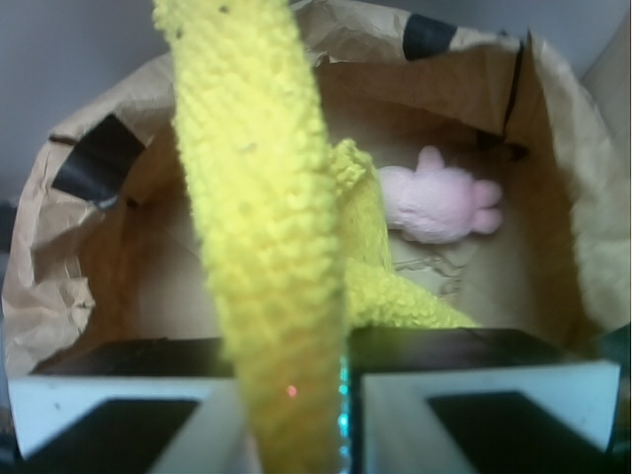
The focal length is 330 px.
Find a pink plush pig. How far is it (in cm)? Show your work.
Pixel: (435, 201)
Endpoints: (434, 147), (449, 241)
Apparent size = sqrt((449 - 434)^2 + (241 - 147)^2) = 95 px
Actual size: about 5.2 cm
Depth = focal length * actual size / apparent size = 330 * 5.2 / 95 = 18.1 cm
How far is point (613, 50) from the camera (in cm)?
16.7
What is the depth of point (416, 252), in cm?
18.9
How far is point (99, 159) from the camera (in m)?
0.129
